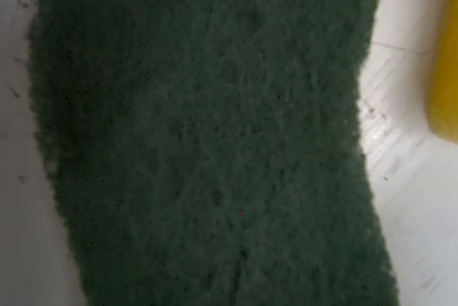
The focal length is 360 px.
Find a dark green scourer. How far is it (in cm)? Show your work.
Position in the image: (210, 127)
Edge pixels: (54, 197), (370, 188)
Size in the image = √((370 - 54)² + (197 - 188)²) = 316 px
Physical size ≈ 6.4 cm
Distance from the camera = focal length × physical size / size in the image = 360 × 6.4 / 316 = 7.3 cm
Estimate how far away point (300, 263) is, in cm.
7.3
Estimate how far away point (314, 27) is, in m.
0.070
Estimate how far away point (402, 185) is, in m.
0.097
